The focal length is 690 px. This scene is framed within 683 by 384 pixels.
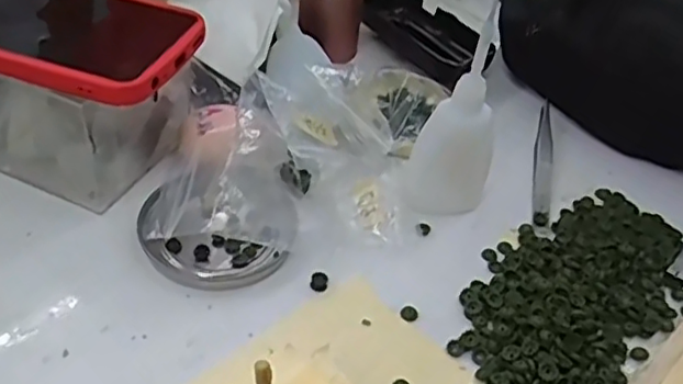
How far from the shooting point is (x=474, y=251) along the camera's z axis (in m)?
0.373

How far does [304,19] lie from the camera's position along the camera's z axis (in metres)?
0.490

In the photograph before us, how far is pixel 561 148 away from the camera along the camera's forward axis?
0.441 metres

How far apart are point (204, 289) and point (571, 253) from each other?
191 mm

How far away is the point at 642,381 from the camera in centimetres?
32.0

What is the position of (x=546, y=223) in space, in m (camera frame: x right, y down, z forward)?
(0.115, 0.018, 0.389)

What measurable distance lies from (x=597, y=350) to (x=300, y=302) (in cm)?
14.0

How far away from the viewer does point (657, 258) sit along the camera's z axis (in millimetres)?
373

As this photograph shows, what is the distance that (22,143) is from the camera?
1.168 feet

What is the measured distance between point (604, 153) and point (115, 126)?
0.301m

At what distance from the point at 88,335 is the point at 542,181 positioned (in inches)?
10.45

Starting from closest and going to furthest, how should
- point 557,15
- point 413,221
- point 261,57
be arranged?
point 413,221, point 261,57, point 557,15

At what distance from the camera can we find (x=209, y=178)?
35.6cm

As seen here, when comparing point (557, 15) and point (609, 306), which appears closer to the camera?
point (609, 306)

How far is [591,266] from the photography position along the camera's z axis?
0.359m

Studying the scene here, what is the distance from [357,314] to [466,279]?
63 millimetres

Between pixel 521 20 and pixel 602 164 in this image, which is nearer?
pixel 602 164

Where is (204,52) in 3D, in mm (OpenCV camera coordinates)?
(-86, -88, 434)

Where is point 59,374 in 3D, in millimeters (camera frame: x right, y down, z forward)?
(-119, 77, 293)

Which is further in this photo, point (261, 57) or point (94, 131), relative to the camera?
point (261, 57)

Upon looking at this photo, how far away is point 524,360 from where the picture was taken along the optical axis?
1.011ft

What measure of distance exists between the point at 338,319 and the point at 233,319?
5.0 centimetres

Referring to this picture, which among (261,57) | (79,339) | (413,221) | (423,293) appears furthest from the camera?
(261,57)
